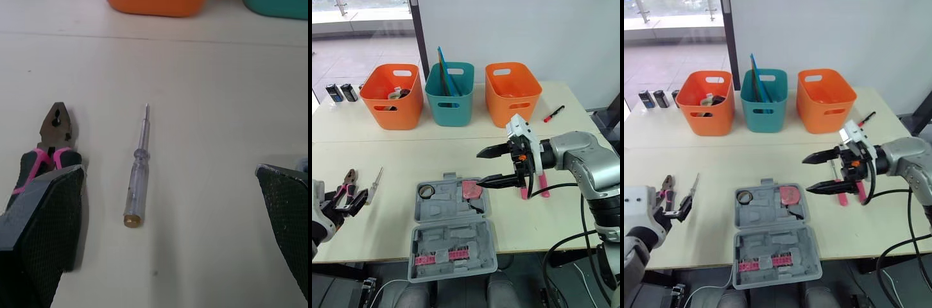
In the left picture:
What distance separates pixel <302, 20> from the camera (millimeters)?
389 millimeters
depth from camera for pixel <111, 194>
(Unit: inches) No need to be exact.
8 inches
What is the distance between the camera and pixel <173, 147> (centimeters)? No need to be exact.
24 centimeters
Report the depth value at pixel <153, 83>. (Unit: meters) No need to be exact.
0.29 meters
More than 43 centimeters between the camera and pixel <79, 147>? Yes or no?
no
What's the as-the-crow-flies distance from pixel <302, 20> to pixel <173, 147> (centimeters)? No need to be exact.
33 centimeters
